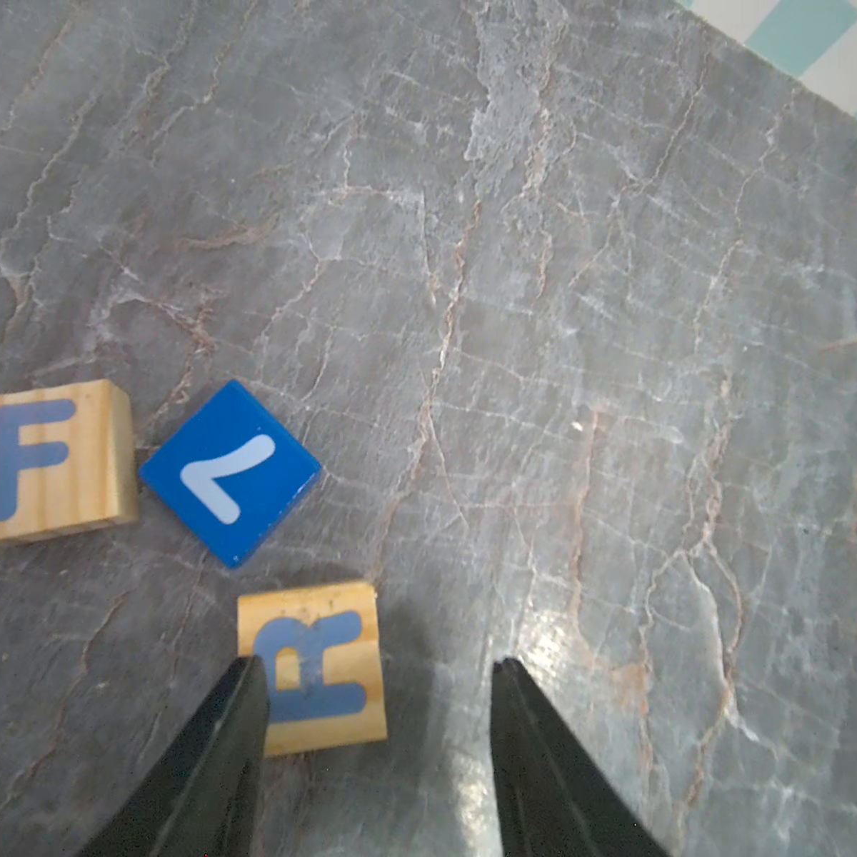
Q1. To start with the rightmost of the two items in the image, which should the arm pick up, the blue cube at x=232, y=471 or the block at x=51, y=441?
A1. the blue cube

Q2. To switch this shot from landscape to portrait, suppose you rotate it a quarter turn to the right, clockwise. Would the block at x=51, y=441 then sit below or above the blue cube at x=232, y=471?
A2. above

